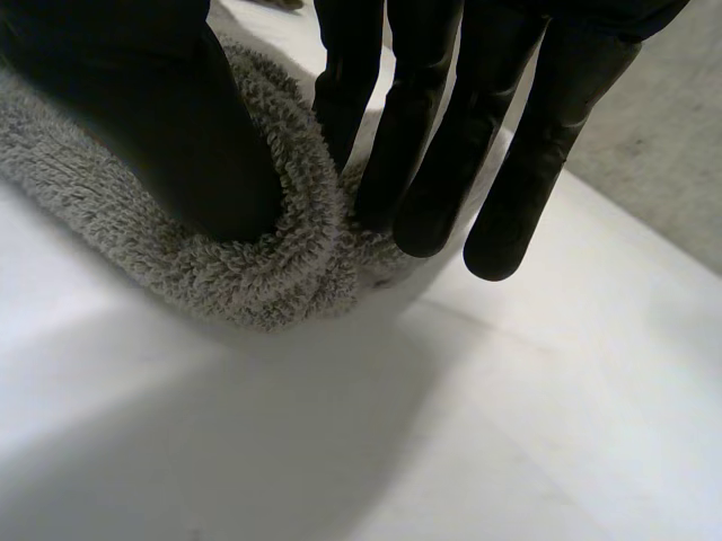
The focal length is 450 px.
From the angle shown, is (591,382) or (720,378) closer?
(591,382)

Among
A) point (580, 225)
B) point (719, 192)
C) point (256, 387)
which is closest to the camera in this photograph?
point (256, 387)

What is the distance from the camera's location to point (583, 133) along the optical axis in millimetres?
601

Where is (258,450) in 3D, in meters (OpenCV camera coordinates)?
(-0.026, 0.050, 0.119)

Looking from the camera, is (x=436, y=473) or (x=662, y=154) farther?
(x=662, y=154)

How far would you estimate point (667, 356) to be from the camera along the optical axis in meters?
0.272

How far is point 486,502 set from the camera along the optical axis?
0.450ft

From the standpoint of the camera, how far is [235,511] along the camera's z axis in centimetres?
10.6

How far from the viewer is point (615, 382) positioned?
22.2 centimetres

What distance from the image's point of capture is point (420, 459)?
0.138 meters

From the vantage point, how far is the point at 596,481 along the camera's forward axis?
163mm

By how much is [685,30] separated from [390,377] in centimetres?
60.5

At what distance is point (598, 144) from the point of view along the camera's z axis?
594mm

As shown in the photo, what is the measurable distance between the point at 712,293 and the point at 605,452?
1.220 feet

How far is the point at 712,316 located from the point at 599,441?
0.963 feet

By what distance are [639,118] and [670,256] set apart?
0.199 m

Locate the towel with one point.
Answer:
(261,272)

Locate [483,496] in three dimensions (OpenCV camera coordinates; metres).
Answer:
(0.039, 0.072, 0.138)
